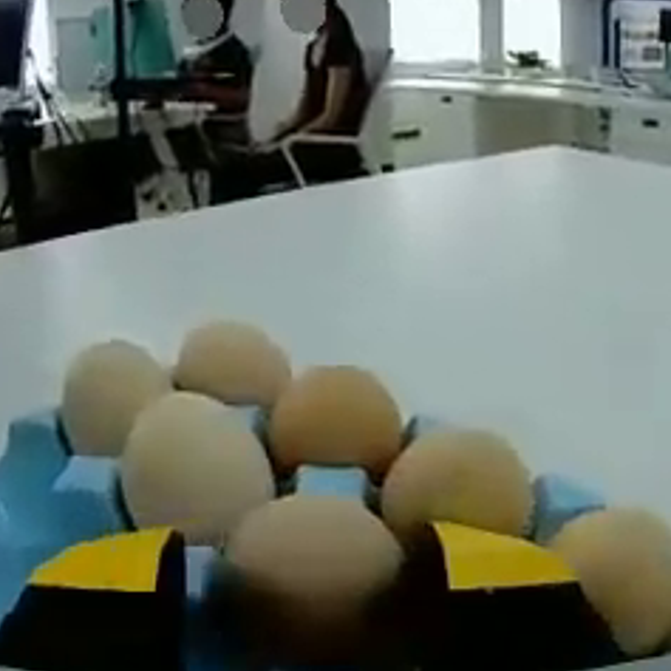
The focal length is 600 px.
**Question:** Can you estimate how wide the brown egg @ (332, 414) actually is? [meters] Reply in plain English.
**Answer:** The brown egg @ (332, 414) is approximately 0.036 metres in width.

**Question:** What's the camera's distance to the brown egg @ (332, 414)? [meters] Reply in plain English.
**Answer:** The range from the camera to the brown egg @ (332, 414) is 0.162 metres.

